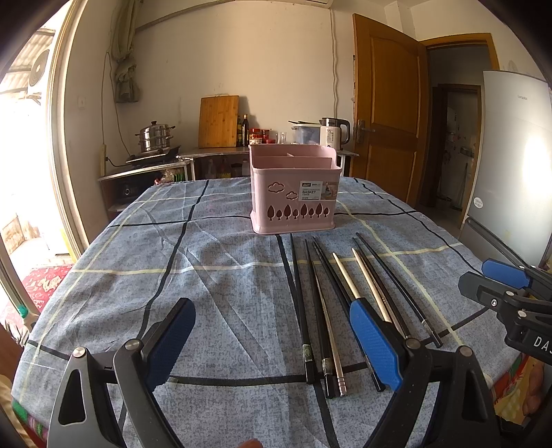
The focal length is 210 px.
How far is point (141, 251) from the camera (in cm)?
29.4
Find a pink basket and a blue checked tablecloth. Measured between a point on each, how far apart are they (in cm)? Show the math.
Pink basket: pixel (295, 193), depth: about 33.1 cm
Blue checked tablecloth: pixel (193, 276), depth: about 25.2 cm
Difference in the image plane: about 18.1 cm
Depth difference = 33.1 - 25.2 = 7.9 cm
Straight-line distance = sqrt(difference in the image plane^2 + depth difference^2) = sqrt(18.1^2 + 7.9^2) = 19.7 cm
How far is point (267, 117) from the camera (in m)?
1.508
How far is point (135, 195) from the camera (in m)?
1.298
